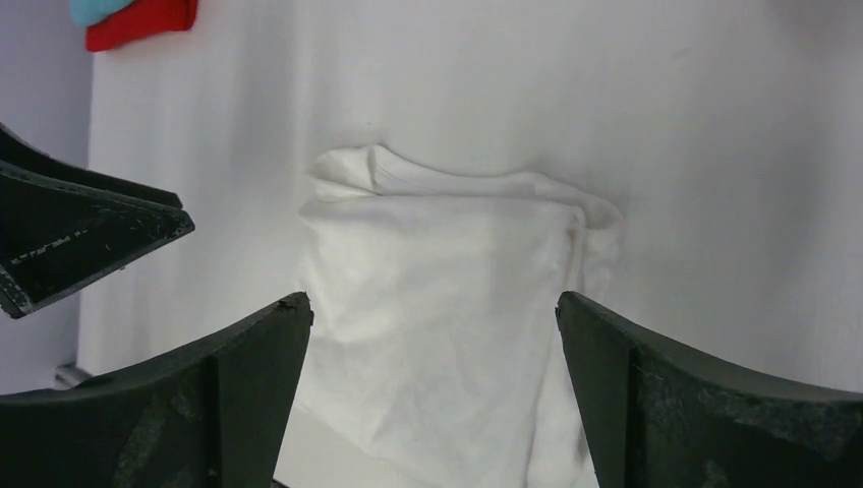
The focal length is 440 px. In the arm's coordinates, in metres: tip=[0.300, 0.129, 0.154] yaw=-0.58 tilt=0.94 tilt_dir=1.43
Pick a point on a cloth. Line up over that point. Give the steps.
Cloth: pixel (445, 256)
Spot straight below the gripper: (560, 265)
Error right in the picture ≈ -0.085 m
Error up in the picture ≈ 0.003 m
Picture right, in the arm's axes = (cos(yaw), sin(yaw)) = (cos(-0.58), sin(-0.58)) = (0.836, -0.548)
Picture up, in the arm's axes = (-sin(yaw), cos(yaw)) = (0.548, 0.836)
Move = error right × picture right + error up × picture up = -0.085 × (0.836, -0.548) + 0.003 × (0.548, 0.836) = (-0.069, 0.049) m
Goal = tip + move = (0.300, 0.129) + (-0.069, 0.049) = (0.231, 0.178) m
Distance to move = √((-0.069)² + 0.049²) = 0.085 m
Lined up to begin with (within 0.02 m)? 0.085 ≥ 0.02, so no
